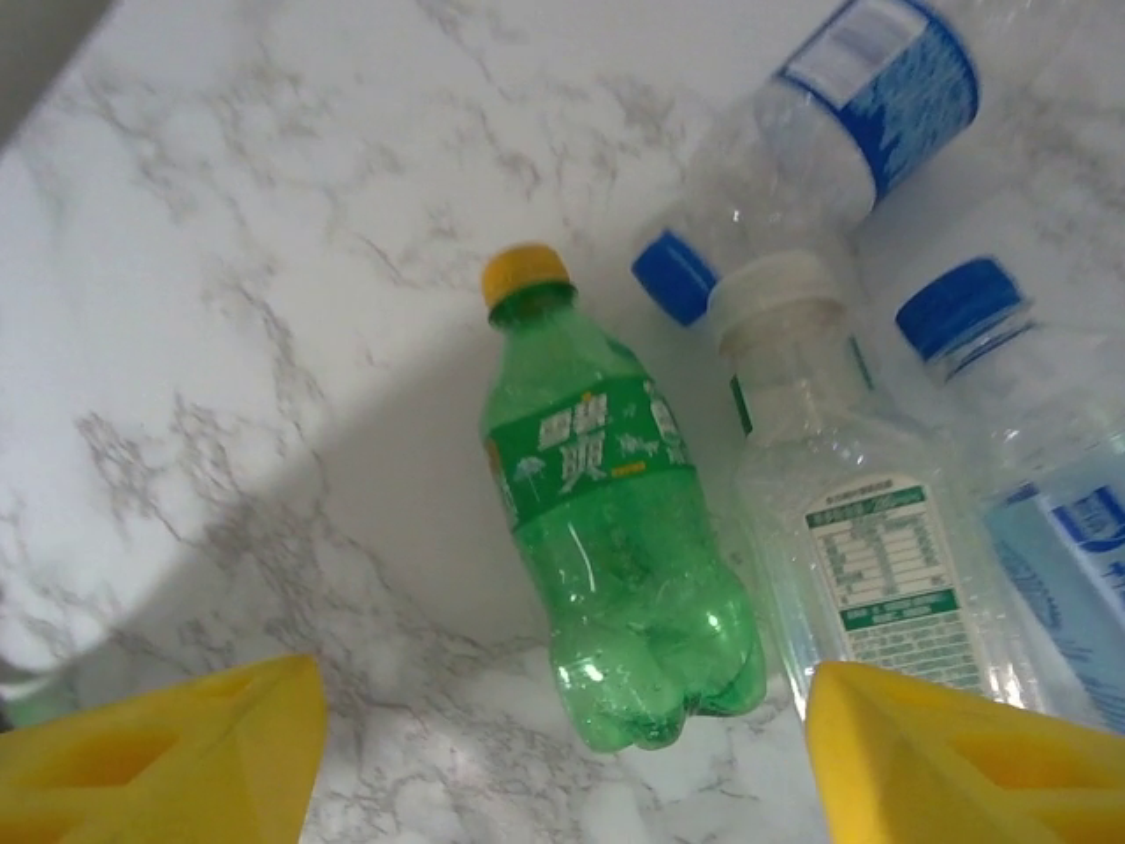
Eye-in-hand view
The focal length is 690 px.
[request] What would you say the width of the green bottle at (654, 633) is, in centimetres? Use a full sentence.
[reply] Side to side, the width of the green bottle at (654, 633) is about 5.5 cm.
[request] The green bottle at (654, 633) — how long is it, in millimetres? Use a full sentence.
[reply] A ruler laid along the green bottle at (654, 633) would read about 158 mm.
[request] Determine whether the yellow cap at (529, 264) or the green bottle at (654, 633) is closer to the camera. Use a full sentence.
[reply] Of the yellow cap at (529, 264) and the green bottle at (654, 633), the lower depth value goes to the green bottle.
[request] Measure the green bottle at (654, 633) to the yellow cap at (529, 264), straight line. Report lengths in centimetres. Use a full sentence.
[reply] The straight-line distance between the green bottle at (654, 633) and the yellow cap at (529, 264) is 12.5 cm.
